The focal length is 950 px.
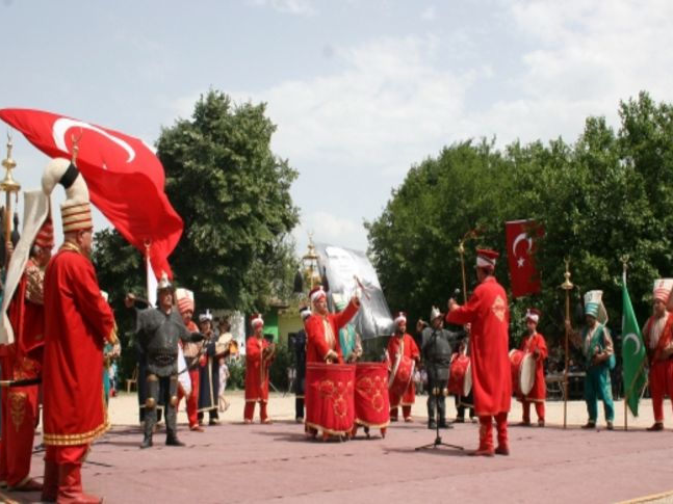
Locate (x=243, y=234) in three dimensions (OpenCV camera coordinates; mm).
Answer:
(-3988, -762, 41017)

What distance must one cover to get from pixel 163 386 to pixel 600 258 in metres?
21.0

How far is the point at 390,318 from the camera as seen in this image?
860 inches

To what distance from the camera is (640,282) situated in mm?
29524

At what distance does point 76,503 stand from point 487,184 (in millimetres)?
42598

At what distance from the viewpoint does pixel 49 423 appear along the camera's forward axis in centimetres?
737

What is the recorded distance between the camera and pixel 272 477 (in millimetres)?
9229

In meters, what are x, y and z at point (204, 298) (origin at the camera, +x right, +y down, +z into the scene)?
(-5.68, 2.01, 40.97)

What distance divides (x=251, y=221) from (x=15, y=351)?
33.7 meters

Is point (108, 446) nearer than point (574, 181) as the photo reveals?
Yes

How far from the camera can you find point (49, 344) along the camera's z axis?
7476 mm

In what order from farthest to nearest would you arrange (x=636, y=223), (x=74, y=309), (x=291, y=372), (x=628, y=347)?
(x=291, y=372), (x=636, y=223), (x=628, y=347), (x=74, y=309)

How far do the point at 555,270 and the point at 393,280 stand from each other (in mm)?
18017

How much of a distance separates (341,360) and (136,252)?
26610 mm

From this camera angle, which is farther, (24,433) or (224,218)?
(224,218)

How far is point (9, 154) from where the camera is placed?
10419 mm

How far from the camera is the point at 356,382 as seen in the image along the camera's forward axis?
1388 cm

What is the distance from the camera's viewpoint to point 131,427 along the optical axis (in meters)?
16.7

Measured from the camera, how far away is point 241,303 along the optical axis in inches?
1657

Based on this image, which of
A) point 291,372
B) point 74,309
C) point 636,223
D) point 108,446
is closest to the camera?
point 74,309

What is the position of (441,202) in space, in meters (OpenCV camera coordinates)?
(5.42, -2.58, 48.88)

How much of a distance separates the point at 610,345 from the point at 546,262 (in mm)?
17369

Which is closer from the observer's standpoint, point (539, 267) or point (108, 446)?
point (108, 446)
